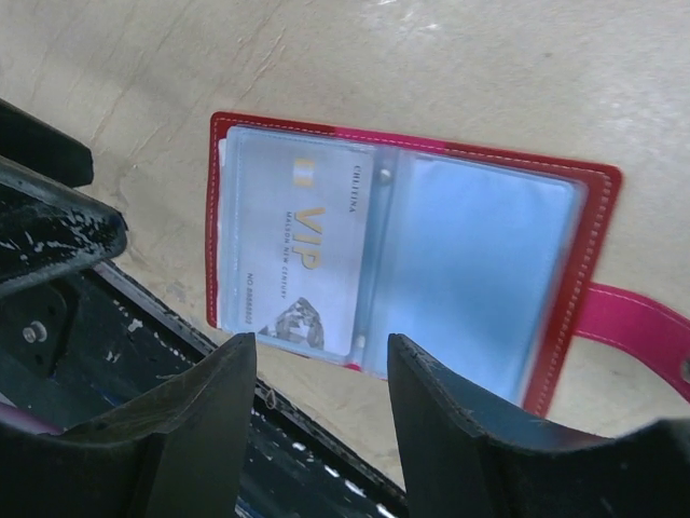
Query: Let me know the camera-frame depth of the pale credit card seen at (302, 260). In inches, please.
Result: Estimated at 7.7 inches.
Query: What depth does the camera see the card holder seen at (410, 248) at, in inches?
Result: It's 7.1 inches away.
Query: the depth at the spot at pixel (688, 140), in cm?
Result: That's 14.9 centimeters.
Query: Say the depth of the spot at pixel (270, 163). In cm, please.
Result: Around 18.7 centimeters.
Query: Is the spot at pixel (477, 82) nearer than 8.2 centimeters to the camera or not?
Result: No.
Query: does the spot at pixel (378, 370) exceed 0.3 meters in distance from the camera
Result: No.
